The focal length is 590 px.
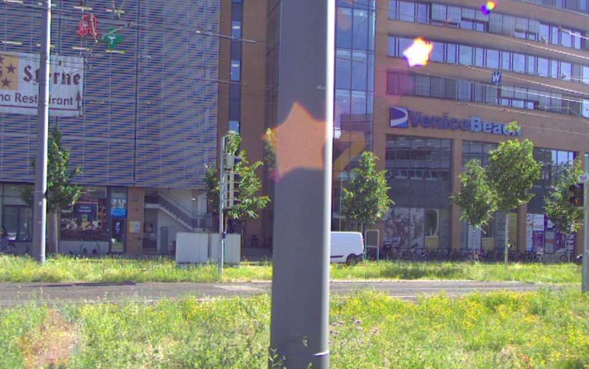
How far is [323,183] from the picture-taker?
14.9 ft

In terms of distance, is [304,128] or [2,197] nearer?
[304,128]

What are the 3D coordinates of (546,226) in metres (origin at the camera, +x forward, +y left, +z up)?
(61.34, -23.89, -4.05)

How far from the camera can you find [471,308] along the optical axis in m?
10.8

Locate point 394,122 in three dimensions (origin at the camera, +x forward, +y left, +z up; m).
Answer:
(54.08, -8.51, 5.09)

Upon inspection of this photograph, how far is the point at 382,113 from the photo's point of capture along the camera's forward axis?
53706mm

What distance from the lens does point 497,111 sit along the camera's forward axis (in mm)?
58630

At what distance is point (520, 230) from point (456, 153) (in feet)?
33.0

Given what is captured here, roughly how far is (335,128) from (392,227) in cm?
1075

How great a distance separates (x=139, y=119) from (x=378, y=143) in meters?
22.0

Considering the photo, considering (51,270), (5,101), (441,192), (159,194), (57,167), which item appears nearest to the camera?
(51,270)

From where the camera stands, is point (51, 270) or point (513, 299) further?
point (51, 270)

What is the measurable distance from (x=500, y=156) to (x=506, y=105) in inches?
1243

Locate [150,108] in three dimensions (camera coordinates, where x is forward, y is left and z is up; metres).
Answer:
(40.97, 10.15, 5.15)

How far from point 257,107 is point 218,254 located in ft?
106

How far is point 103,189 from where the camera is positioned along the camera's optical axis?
1576 inches

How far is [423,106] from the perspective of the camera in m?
55.3

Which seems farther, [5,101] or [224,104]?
[224,104]

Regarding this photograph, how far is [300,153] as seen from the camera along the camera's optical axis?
4.47 meters

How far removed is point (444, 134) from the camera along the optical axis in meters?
56.3

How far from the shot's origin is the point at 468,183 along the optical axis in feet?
148

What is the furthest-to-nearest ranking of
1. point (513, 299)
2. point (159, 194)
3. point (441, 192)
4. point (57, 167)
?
point (441, 192) → point (159, 194) → point (57, 167) → point (513, 299)

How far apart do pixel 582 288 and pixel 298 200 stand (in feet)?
41.1
